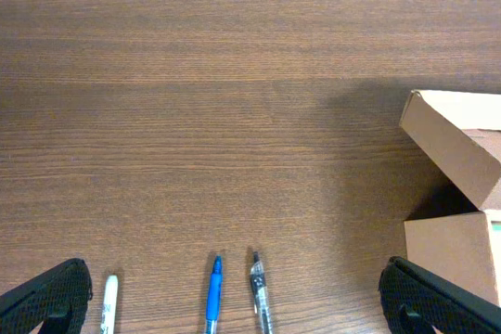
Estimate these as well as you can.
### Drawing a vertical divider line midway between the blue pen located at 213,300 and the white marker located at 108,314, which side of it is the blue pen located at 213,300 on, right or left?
right

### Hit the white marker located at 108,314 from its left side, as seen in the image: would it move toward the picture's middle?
yes

